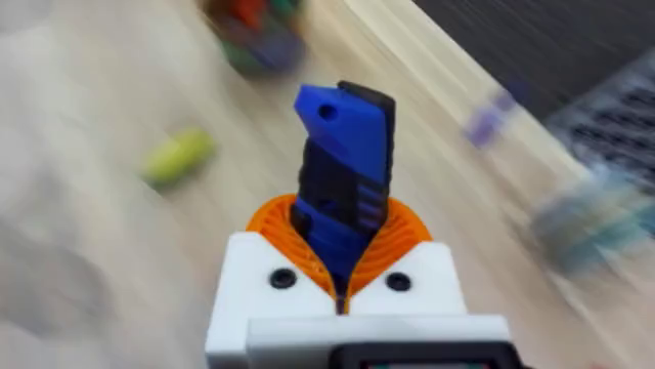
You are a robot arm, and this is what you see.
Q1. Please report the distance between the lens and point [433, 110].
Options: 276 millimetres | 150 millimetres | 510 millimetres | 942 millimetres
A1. 510 millimetres

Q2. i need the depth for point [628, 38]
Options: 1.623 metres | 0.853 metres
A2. 1.623 metres

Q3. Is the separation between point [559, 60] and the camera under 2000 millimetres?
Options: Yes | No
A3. Yes

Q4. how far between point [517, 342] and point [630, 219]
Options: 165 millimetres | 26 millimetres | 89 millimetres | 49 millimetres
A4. 165 millimetres

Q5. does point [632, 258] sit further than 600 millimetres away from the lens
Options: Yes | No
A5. No

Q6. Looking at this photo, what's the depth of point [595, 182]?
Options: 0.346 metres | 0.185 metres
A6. 0.346 metres

